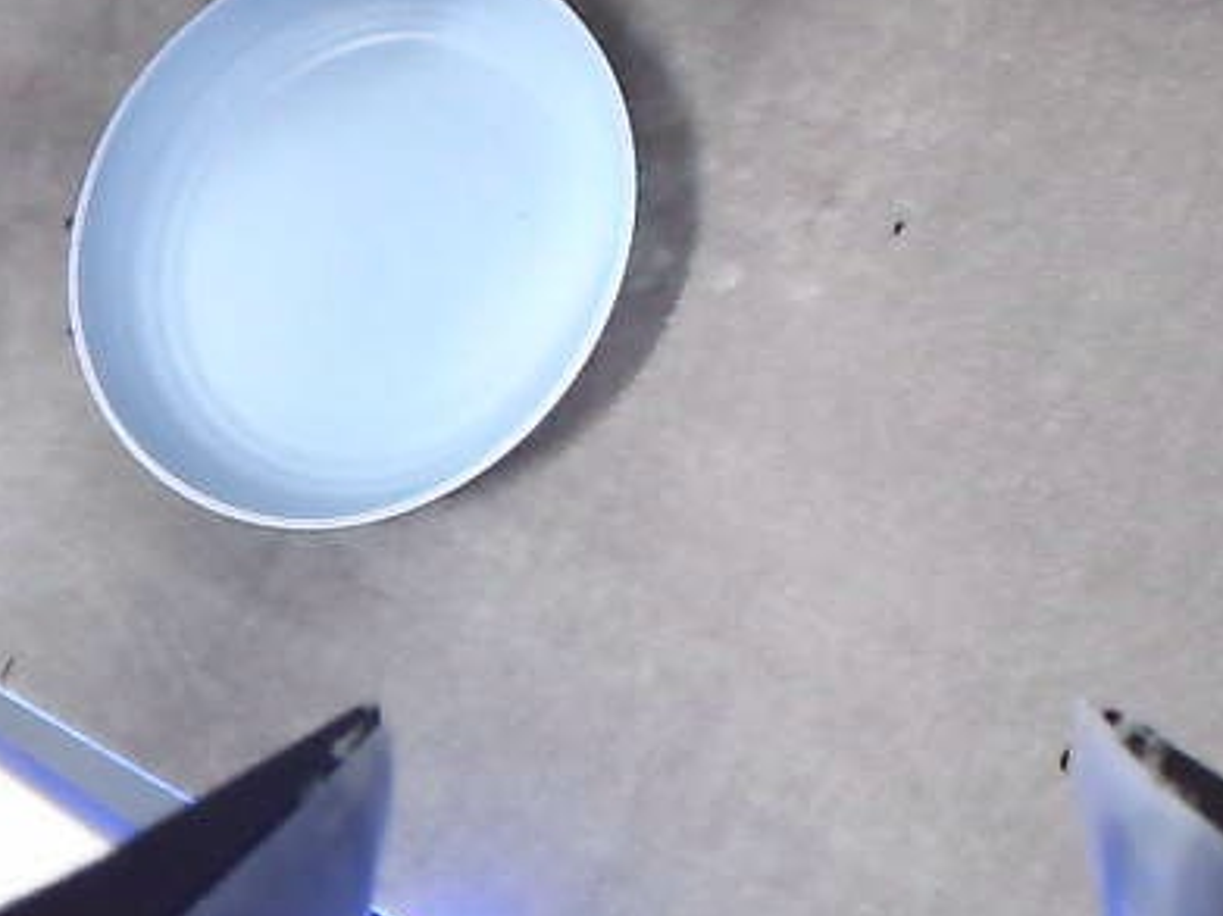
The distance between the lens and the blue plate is 48cm.
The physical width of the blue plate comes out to 20cm.
